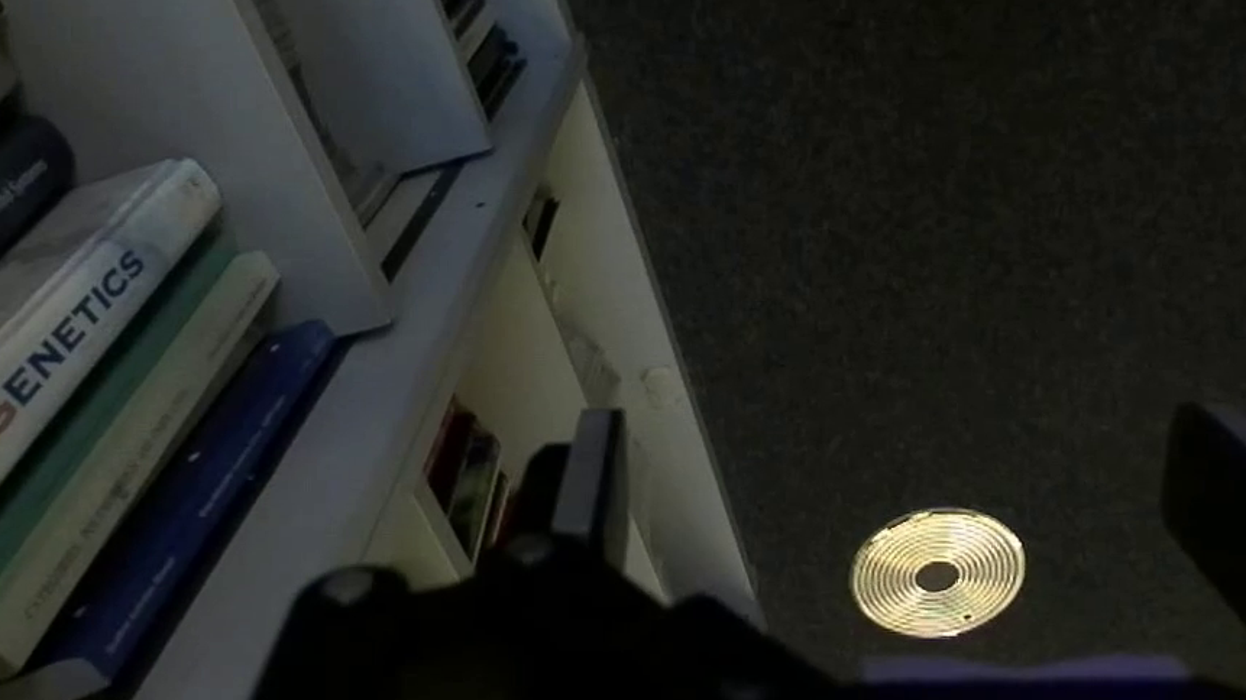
The round metal disc near (941, 537) is approximately 1.0 feet in width.
